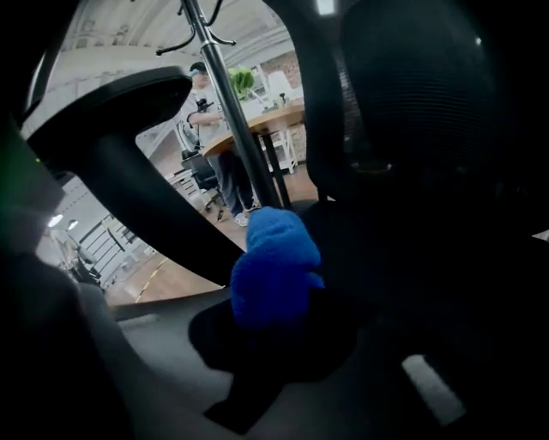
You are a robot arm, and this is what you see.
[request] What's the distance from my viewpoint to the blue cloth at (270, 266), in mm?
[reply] Somewhere near 65 mm.
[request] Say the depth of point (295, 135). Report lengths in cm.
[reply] About 221.7 cm.
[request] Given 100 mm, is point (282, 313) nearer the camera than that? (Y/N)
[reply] Y
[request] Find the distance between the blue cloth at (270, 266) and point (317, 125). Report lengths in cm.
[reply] Close to 16.5 cm.
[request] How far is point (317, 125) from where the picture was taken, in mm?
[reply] 137 mm.
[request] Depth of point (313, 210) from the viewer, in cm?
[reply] I'd estimate 19.7 cm.
